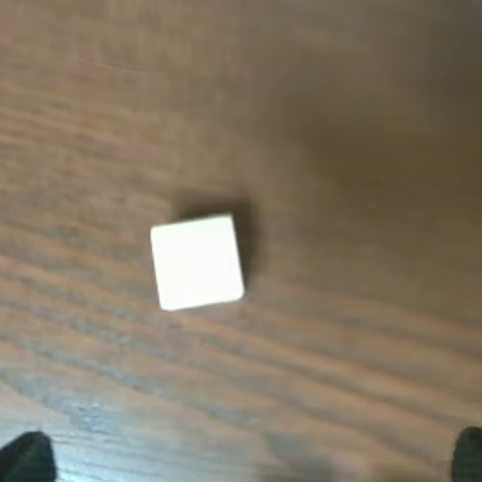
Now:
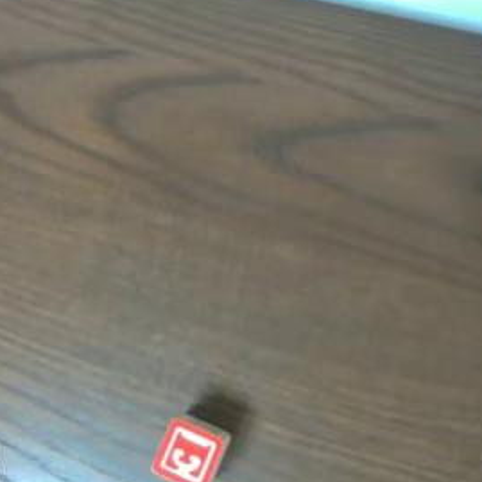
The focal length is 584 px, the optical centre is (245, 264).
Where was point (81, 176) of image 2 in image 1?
[459, 37]
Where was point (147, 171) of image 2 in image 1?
out of view
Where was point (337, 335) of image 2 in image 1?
out of view
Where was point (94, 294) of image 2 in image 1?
out of view
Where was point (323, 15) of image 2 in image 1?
out of view
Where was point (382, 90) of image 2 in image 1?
out of view
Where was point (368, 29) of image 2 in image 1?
out of view
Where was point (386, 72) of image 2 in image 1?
out of view
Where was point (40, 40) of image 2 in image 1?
out of view
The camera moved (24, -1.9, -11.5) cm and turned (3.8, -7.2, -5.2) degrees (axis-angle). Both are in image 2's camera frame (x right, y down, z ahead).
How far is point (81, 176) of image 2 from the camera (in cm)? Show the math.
In image 1: (459, 37)
Lens distortion: small
With the camera's turn undone = (459, 37) rotated by (-3.8, 7.2, 5.2) degrees = (560, 93)
Parallax in x = 560 − 81 = 479 px
Pixels from centre = 560 − 245 = 315 px
Depth = (focal length × move right − pixels from centre × move ahead) ÷ parallax = (584 × 24 − 315 × (-11.5)) ÷ 479 = (14016 − (-3622.5)) ÷ 479 = 17638.5 ÷ 479 = 36.8 cm
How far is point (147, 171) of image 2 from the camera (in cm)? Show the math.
In image 1: out of view, so can't triangulate
Depth by eye ≈ 36.3 cm
